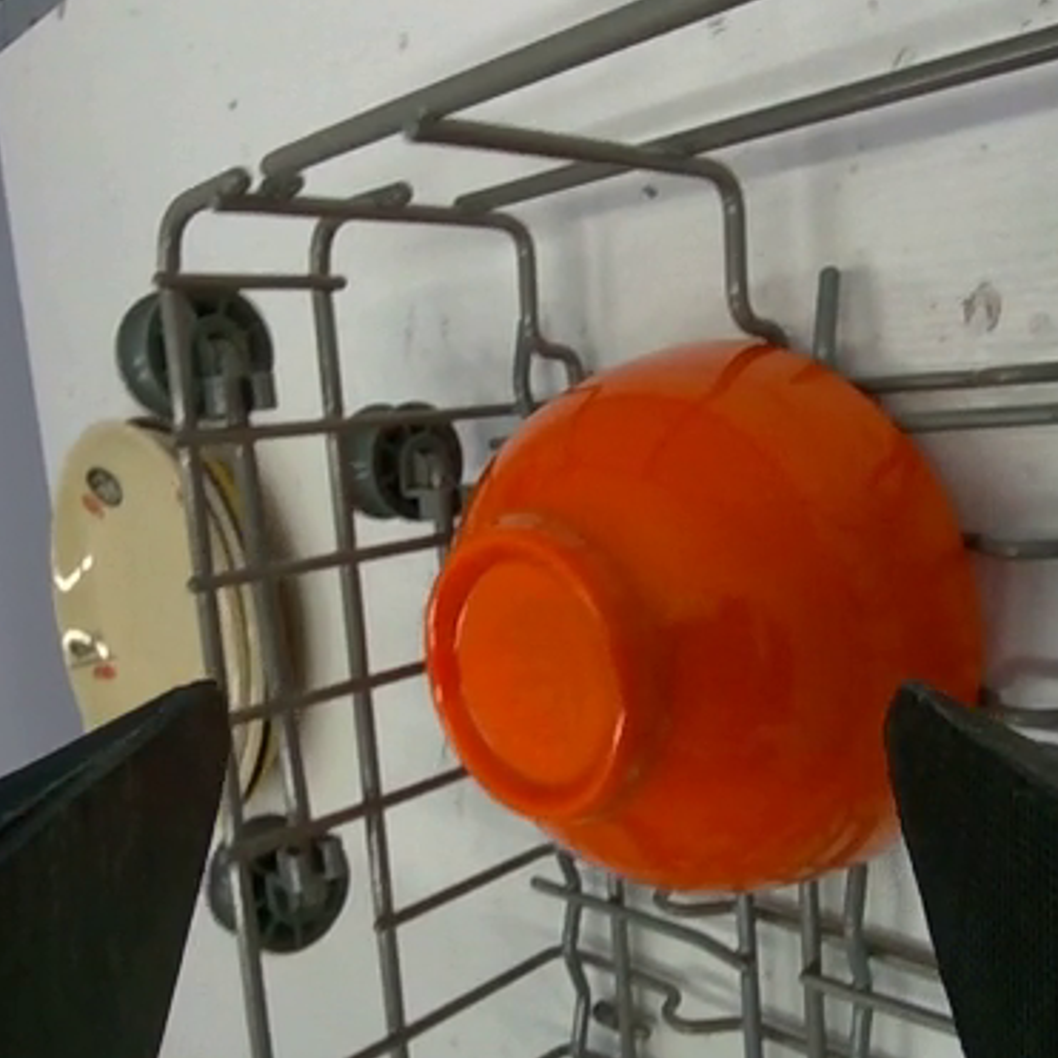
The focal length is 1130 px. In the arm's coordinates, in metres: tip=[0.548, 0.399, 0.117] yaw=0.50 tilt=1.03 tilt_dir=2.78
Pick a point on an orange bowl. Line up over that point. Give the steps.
Orange bowl: pixel (697, 580)
Where the gripper would land: (740, 633)
Error right in the image ≈ -0.007 m
Error up in the image ≈ 0.008 m
Image right, in the arm's axes = (cos(yaw), sin(yaw)) = (cos(0.50), sin(0.50)) = (0.878, 0.479)
Image up, in the arm's axes = (-sin(yaw), cos(yaw)) = (-0.479, 0.878)
Move = error right × image right + error up × image up = -0.007 × (0.878, 0.479) + 0.008 × (-0.479, 0.878) = (-0.010, 0.004) m
New position = tip + move = (0.548, 0.399) + (-0.010, 0.004) = (0.538, 0.403) m
Length of the move = √((-0.010)² + 0.004²) = 0.011 m
Lined up to begin with (within 0.02 m)? 0.011 < 0.02, so yes
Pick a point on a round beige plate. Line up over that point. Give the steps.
Round beige plate: pixel (126, 617)
Where the gripper would land: (740, 633)
Error right in the image ≈ -0.330 m
Error up in the image ≈ -0.059 m
Image right, in the arm's axes = (cos(yaw), sin(yaw)) = (cos(0.50), sin(0.50)) = (0.878, 0.479)
Image up, in the arm's axes = (-sin(yaw), cos(yaw)) = (-0.479, 0.878)
Move = error right × image right + error up × image up = -0.330 × (0.878, 0.479) + (-0.059) × (-0.479, 0.878) = (-0.261, -0.210) m
New position = tip + move = (0.548, 0.399) + (-0.261, -0.210) = (0.287, 0.189) m
Length of the move = √((-0.261)² + (-0.210)²) = 0.335 m
Lined up to begin with (within 0.02 m)? 0.335 ≥ 0.02, so no
